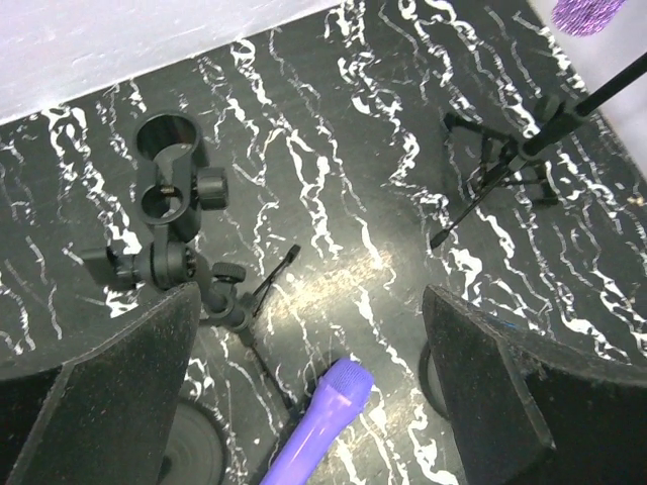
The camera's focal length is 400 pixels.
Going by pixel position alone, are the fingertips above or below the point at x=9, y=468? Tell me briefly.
In the image, the fingertips are above the point at x=9, y=468.
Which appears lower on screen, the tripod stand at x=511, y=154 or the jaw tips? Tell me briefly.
In the picture, the jaw tips appear lower than the tripod stand at x=511, y=154.
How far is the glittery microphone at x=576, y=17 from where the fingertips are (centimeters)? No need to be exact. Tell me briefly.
It's 29 centimetres.
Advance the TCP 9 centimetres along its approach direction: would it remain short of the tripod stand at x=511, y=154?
yes
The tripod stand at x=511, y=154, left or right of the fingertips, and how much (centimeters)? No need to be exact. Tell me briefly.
From here, 18 centimetres right.
